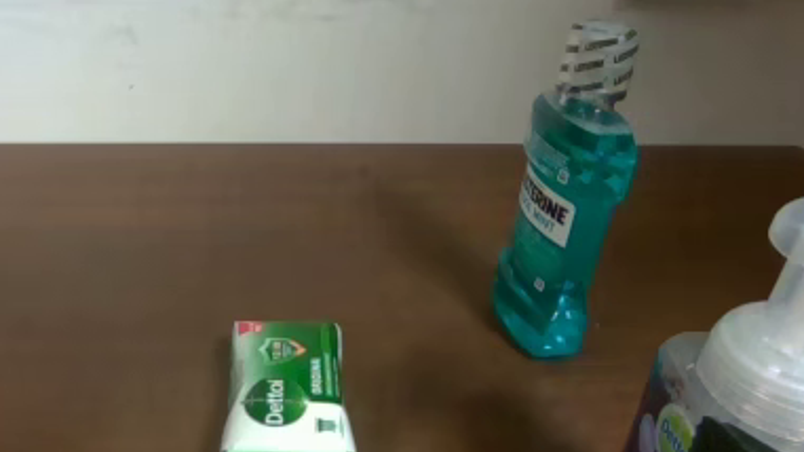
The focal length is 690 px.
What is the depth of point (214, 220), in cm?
50.3
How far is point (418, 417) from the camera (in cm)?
33.8
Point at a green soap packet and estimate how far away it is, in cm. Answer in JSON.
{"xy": [285, 446], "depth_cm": 28.5}
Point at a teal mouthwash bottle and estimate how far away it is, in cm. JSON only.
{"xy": [581, 144], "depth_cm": 32.8}
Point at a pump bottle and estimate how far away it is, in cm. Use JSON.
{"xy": [779, 377], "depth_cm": 19.2}
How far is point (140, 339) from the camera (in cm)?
38.2
